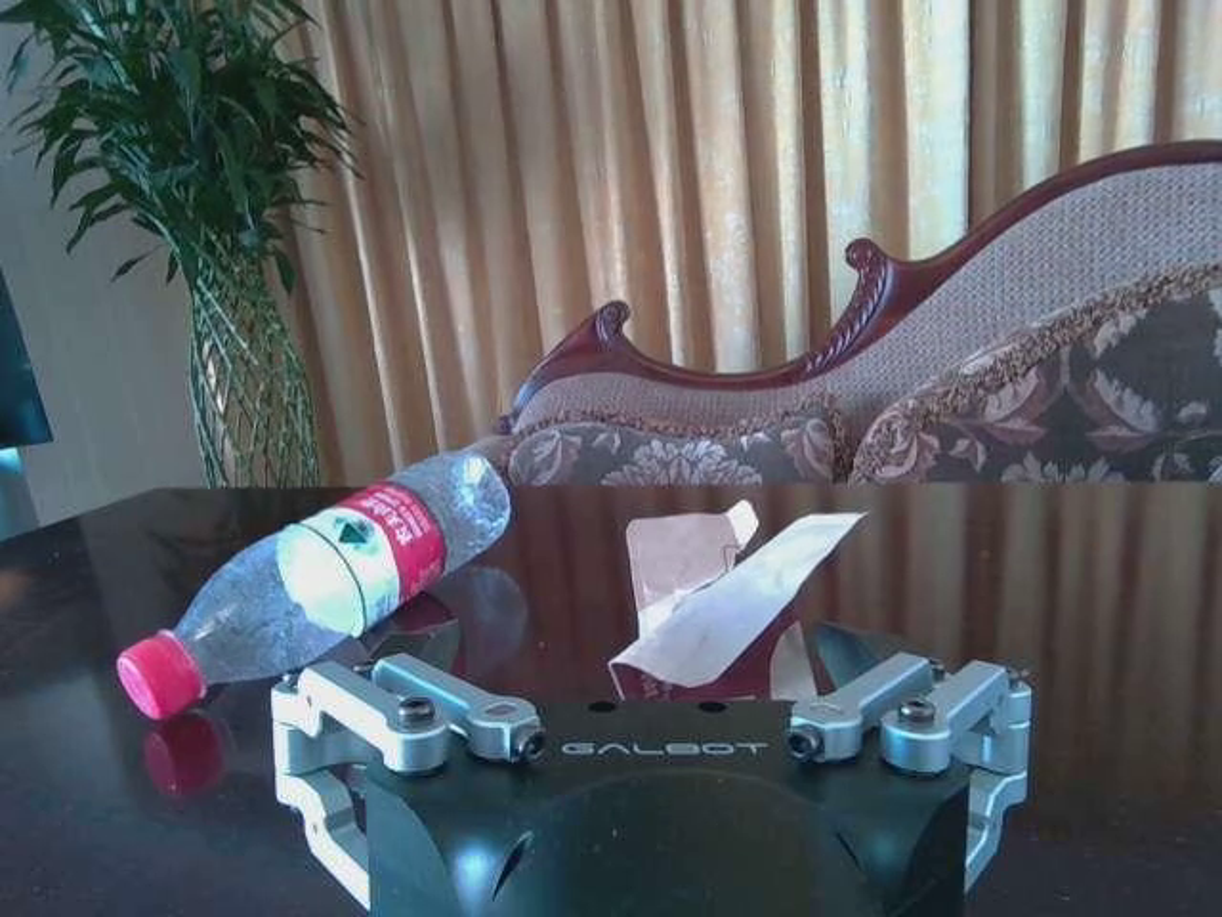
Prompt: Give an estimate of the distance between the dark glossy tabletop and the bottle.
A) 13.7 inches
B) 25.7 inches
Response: A) 13.7 inches

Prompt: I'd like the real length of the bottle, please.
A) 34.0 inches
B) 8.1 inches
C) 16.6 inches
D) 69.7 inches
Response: B) 8.1 inches

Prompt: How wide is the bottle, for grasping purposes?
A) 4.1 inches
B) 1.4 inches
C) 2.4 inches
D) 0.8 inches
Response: C) 2.4 inches

